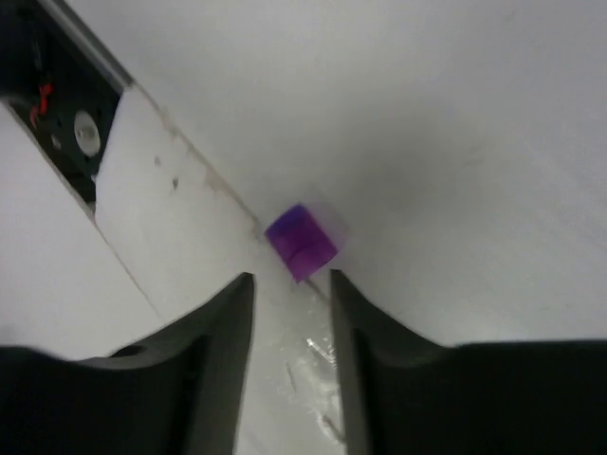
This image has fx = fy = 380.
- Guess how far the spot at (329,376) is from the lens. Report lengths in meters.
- 0.200 m
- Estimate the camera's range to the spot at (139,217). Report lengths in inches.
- 10.4 in
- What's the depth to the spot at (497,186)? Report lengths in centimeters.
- 13.5 cm
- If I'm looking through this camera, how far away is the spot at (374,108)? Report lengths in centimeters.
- 15.3 cm
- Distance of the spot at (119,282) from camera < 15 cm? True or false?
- false
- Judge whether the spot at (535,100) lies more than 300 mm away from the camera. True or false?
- false
